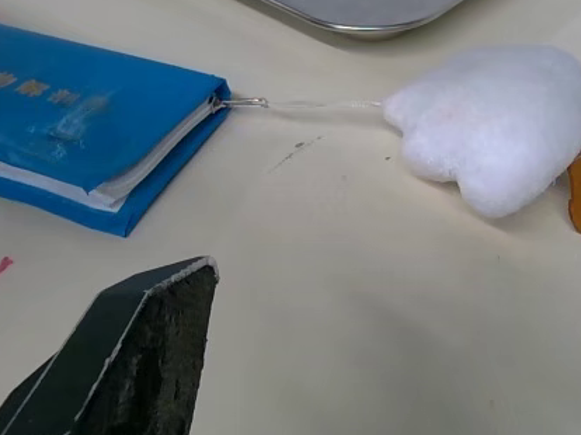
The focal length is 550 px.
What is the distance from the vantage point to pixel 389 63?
0.914 feet

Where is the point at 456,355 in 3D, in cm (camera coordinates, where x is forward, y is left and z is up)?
(16.5, -5.1, -4.3)

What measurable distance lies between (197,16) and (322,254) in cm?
19.1

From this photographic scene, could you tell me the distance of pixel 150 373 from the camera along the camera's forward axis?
0.072 metres

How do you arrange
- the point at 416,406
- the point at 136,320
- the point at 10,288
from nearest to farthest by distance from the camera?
1. the point at 136,320
2. the point at 416,406
3. the point at 10,288

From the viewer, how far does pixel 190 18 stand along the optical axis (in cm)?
32.7

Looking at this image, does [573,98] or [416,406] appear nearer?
[416,406]

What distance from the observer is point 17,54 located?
0.282 m

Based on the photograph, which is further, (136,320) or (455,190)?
(455,190)

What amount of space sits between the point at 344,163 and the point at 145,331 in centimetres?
17.3

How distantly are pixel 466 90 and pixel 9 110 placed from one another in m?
0.189

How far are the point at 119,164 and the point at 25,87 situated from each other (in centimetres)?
7.8

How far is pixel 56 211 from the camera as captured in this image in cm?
23.2

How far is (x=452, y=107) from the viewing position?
7.98 inches

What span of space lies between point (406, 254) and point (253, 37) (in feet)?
0.550

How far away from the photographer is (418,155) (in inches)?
8.33

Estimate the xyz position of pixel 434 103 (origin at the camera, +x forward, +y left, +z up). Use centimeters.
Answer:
(20.9, -5.5, 4.4)

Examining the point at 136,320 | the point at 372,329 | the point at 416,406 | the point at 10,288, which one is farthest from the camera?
the point at 10,288

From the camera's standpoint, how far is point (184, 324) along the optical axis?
0.086 meters

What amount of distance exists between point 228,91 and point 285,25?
0.074 meters

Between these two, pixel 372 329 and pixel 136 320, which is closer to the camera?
pixel 136 320

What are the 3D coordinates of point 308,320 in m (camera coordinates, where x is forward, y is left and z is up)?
(0.183, -0.006, -0.034)

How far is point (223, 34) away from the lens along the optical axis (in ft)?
1.026
